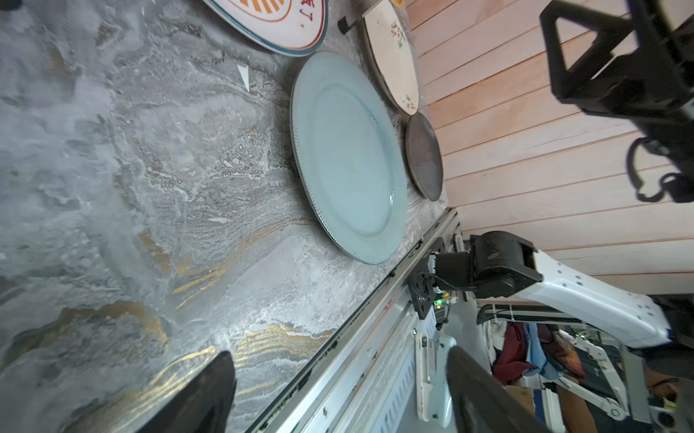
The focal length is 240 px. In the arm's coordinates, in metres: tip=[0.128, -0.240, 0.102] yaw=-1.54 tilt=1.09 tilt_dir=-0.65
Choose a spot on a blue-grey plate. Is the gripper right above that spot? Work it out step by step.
Blue-grey plate: at (348, 155)
Going straight down, the gripper lands at: (220, 341)
Error right in the image: about 0.122 m
Error up in the image: about 0.175 m
Image right, in the arm's axes = (cos(yaw), sin(yaw)) = (cos(-1.54), sin(-1.54)) = (0.031, -1.000)
Image up, in the arm's axes = (-sin(yaw), cos(yaw)) = (1.000, 0.031)
Move = error right * image right + error up * image up = 0.122 * (0.031, -1.000) + 0.175 * (1.000, 0.031) = (0.179, -0.117) m
Target = tip + move = (0.128, -0.240) + (0.179, -0.117) = (0.307, -0.357) m
Distance to move = sqrt(0.179^2 + (-0.117)^2) = 0.214 m
Lined up (within 0.02 m)? 0.214 >= 0.02, so no
